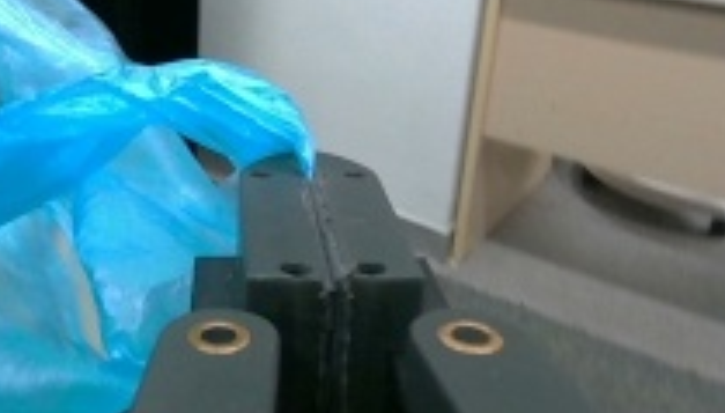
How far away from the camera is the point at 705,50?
1343mm

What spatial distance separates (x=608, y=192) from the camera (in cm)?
208.6

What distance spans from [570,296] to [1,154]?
1655 millimetres

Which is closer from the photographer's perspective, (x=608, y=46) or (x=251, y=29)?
(x=608, y=46)

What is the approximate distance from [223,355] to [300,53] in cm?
170.4

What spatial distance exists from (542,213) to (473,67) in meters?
0.562

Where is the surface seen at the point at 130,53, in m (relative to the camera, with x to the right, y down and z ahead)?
(-0.503, -0.330, 1.565)

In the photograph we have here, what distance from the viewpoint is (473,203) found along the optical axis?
1725 millimetres

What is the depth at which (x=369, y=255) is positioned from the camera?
0.289ft

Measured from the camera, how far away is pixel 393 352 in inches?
3.29

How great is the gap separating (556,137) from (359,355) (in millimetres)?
1525

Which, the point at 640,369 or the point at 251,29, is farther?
the point at 251,29

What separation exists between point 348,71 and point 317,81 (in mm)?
87

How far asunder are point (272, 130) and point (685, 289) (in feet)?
5.762

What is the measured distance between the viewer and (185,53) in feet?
5.160

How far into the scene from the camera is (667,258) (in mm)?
1839

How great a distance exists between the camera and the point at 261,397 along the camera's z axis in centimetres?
6.3

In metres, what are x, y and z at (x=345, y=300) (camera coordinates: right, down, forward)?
(-0.002, 0.010, 0.082)

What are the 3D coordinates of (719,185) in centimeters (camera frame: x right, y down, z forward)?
(61.3, -4.0, 143.3)

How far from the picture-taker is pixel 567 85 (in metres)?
1.496
